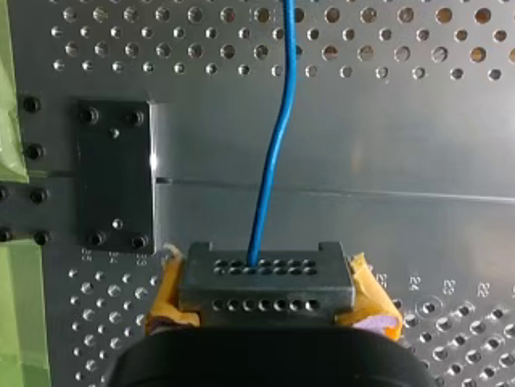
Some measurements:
what depth is the black bolted plate at (113, 173) at
Use cm.
Answer:
It's roughly 31.5 cm from the lens.
Estimate the actual length of the black bolted plate at (113, 173). Use cm.
Answer:
I'd guess 9.9 cm.
